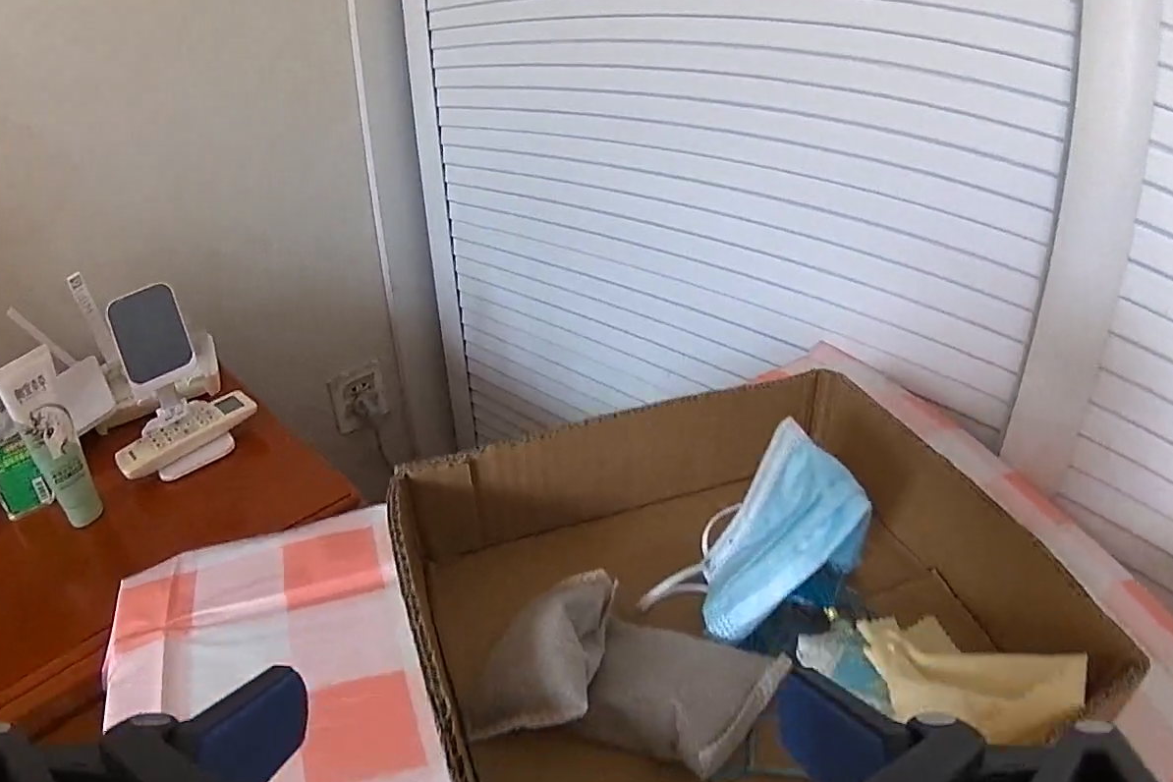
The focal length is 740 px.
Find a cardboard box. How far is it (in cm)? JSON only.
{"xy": [619, 494], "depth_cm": 39.5}
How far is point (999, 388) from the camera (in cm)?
46.3
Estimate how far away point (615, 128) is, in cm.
62.6
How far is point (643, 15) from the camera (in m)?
0.53
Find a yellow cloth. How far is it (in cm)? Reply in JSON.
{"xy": [1018, 698], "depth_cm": 22.0}
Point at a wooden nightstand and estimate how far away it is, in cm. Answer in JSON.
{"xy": [2, 637], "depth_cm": 43.5}
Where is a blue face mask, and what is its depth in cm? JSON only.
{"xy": [805, 512], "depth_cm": 28.7}
